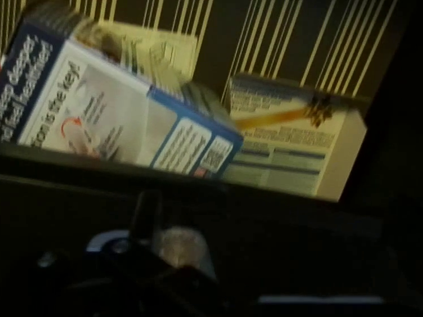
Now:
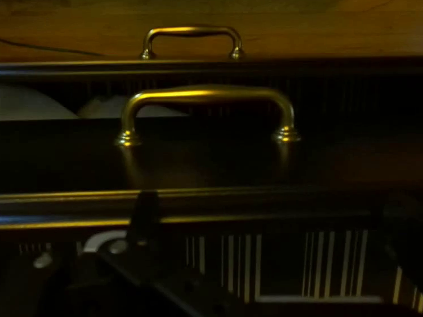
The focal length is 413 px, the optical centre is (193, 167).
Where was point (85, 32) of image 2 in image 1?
out of view
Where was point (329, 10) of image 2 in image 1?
out of view
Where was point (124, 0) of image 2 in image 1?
out of view
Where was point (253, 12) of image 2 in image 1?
out of view
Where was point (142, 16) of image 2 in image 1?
out of view
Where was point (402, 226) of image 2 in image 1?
on the gripper
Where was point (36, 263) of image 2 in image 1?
on the gripper
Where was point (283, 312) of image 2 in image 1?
on the gripper
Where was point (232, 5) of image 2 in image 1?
out of view
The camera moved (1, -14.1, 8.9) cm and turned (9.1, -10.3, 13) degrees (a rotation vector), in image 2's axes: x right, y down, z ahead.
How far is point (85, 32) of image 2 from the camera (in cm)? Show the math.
Match in image 1: out of view, so can't triangulate
Depth: about 123.9 cm
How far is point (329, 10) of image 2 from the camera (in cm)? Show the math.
Match in image 1: out of view, so can't triangulate
Depth: about 124.1 cm
